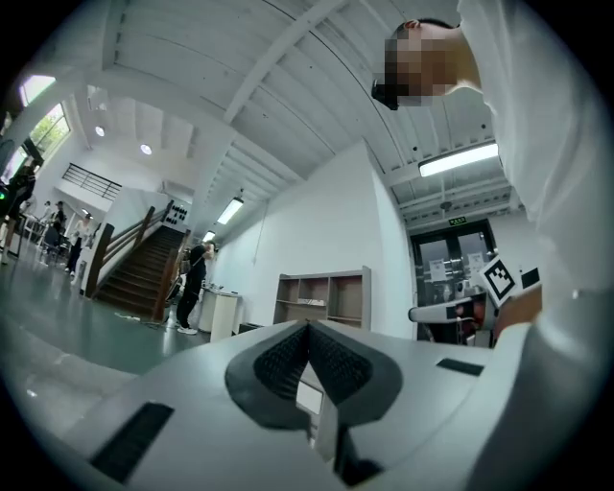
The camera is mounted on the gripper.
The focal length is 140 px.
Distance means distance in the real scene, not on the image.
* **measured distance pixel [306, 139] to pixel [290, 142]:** 0.2 m.
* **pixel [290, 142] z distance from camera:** 1.7 m.
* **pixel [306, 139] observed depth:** 1.6 m.
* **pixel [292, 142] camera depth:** 1.7 m.
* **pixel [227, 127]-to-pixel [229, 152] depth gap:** 0.6 m.
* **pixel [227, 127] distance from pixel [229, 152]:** 0.7 m.
